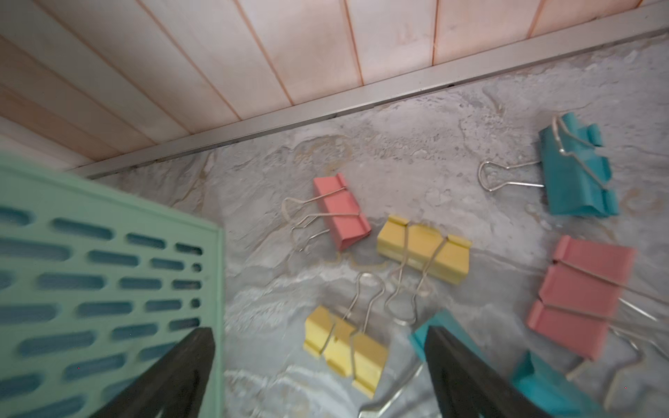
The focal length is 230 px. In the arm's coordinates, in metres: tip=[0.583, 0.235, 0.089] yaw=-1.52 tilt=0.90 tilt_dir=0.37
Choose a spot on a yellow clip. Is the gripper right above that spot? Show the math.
Yellow clip: at (449, 267)
Where the gripper would land: (356, 327)
Error right in the picture ≈ 0.057 m
Error up in the picture ≈ 0.031 m
Picture right, in the arm's axes = (cos(yaw), sin(yaw)) = (cos(-1.52), sin(-1.52)) = (0.051, -0.999)
Picture up, in the arm's axes = (-sin(yaw), cos(yaw)) = (0.999, 0.051)
Move = error right × picture right + error up × picture up = 0.057 × (0.051, -0.999) + 0.031 × (0.999, 0.051) = (0.034, -0.055) m
New position = tip + move = (0.583, 0.235) + (0.034, -0.055) = (0.617, 0.180) m
Distance to move = √(0.034² + (-0.055)²) = 0.065 m
Lined up (within 0.02 m)? 0.065 ≥ 0.02, so no
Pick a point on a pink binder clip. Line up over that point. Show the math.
Pink binder clip: at (349, 228)
Where the gripper would land: (356, 327)
Error right in the picture ≈ 0.000 m
Error up in the picture ≈ 0.057 m
Picture right, in the arm's axes = (cos(yaw), sin(yaw)) = (cos(-1.52), sin(-1.52)) = (0.051, -0.999)
Picture up, in the arm's axes = (-sin(yaw), cos(yaw)) = (0.999, 0.051)
Move = error right × picture right + error up × picture up = 0.000 × (0.051, -0.999) + 0.057 × (0.999, 0.051) = (0.057, 0.003) m
New position = tip + move = (0.583, 0.235) + (0.057, 0.003) = (0.640, 0.238) m
Distance to move = √(0.057² + 0.003²) = 0.057 m
Lined up to begin with (within 0.02 m)? 0.057 ≥ 0.02, so no
